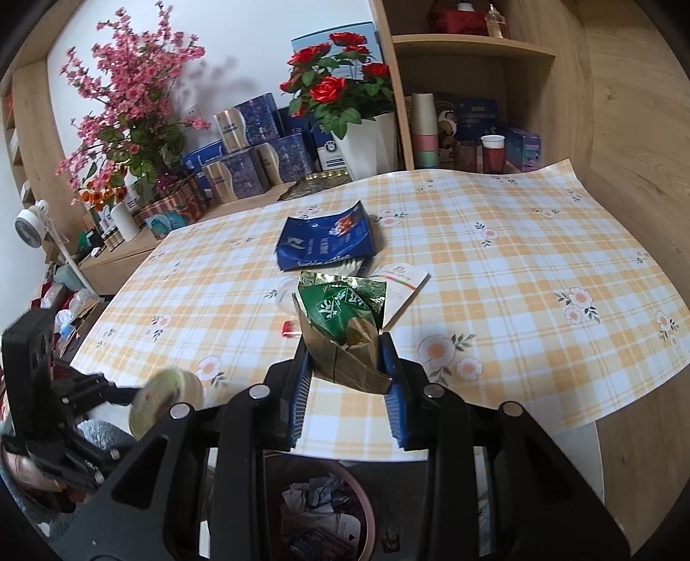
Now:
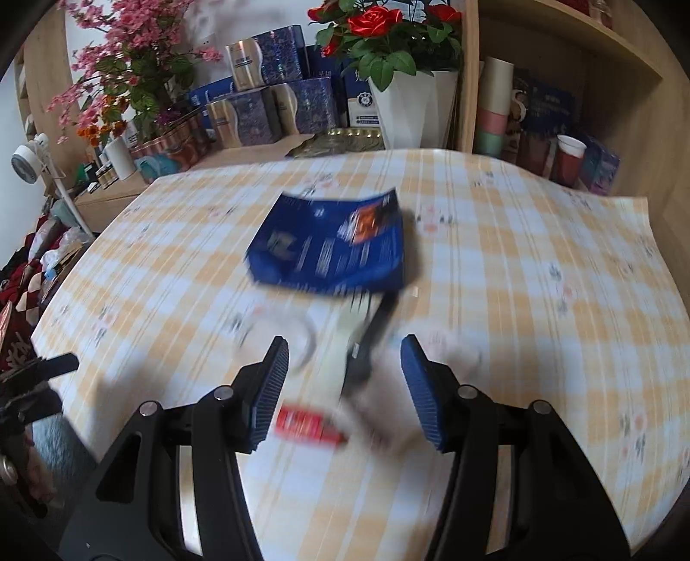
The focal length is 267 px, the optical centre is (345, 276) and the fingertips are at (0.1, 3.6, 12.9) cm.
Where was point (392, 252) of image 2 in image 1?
[362, 231]
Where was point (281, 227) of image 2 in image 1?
[292, 235]
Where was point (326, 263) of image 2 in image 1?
[325, 247]
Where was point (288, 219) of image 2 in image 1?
[295, 231]
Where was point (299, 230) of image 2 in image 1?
[304, 236]
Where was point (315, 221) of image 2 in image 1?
[313, 230]
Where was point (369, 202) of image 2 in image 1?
[345, 213]
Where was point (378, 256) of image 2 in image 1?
[355, 236]
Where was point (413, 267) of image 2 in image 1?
[380, 243]
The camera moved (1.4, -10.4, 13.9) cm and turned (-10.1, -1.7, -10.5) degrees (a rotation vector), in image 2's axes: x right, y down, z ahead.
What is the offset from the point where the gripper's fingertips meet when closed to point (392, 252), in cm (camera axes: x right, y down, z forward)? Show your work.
Match in image 1: (362, 231)
Lens distortion: small
With the camera's turn undone = (362, 231) rotated by (10.1, 1.7, 10.5) degrees = (384, 186)
Parallax in y = 186 − 252 = -66 px
Pixels from centre = 186 − 276 = -90 px
Depth = (focal length × move down − pixels from centre × move ahead) ÷ parallax = (267 × (-10.4) − (-90) × 13.9) ÷ (-66) = (-2776.8 − (-1251)) ÷ (-66) = -1525.8 ÷ (-66) = 23.1 cm
Right of the camera = (x − centre x) × depth ÷ focal length = (392 − 345) × 23.1 ÷ 267 = 4.1 cm
Down from the camera = (y − centre y) × depth ÷ focal length = (252 − 276) × 23.1 ÷ 267 = -2.1 cm
From the fingertips = (right, down, depth) − fingertips = (4.1, -2.1, 23.1) − (0.1, 3.6, 12.9) = (4.0, -5.7, 10.2) cm
Between the fingers? no
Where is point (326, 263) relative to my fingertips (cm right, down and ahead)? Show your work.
Match in image 1: (325, 247)
Lens distortion: small
With the camera's turn undone = (325, 247) rotated by (10.1, 1.7, 10.5) degrees = (343, 196)
Parallax in y = 196 − 263 = -67 px
Pixels from centre = 196 − 276 = -80 px
Depth = (focal length × move down − pixels from centre × move ahead) ÷ parallax = (267 × (-10.4) − (-80) × 13.9) ÷ (-67) = (-2776.8 − (-1112)) ÷ (-67) = -1664.8 ÷ (-67) = 24.8 cm
Right of the camera = (x − centre x) × depth ÷ focal length = (326 − 345) × 24.8 ÷ 267 = -1.8 cm
Down from the camera = (y − centre y) × depth ÷ focal length = (263 − 276) × 24.8 ÷ 267 = -1.2 cm
From the fingertips = (right, down, depth) − fingertips = (-1.8, -1.2, 24.8) − (0.1, 3.6, 12.9) = (-1.9, -4.8, 11.9) cm
Between the fingers? no
